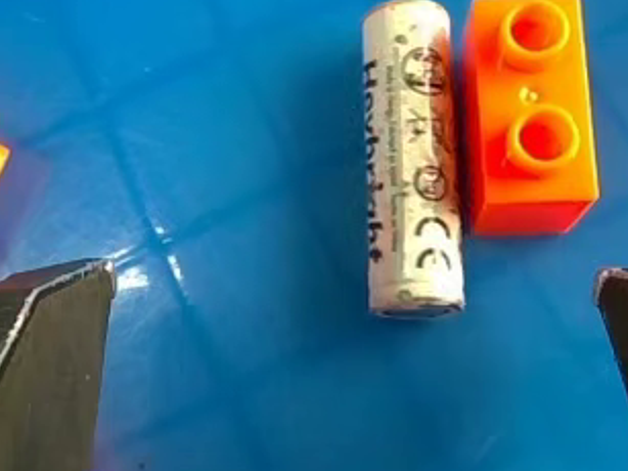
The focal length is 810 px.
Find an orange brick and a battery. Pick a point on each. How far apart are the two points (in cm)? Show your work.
Orange brick: pixel (532, 111), depth ≈ 11.7 cm
Battery: pixel (408, 160), depth ≈ 12.0 cm
Difference in the image plane ≈ 1.9 cm
Depth difference = 12.0 - 11.7 = 0.3 cm
Distance = √(difference in the image plane² + depth difference²) = √(1.9² + 0.3²) = 1.9 cm
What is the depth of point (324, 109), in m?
0.141
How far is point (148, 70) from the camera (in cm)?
14.5
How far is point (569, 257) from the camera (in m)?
0.132
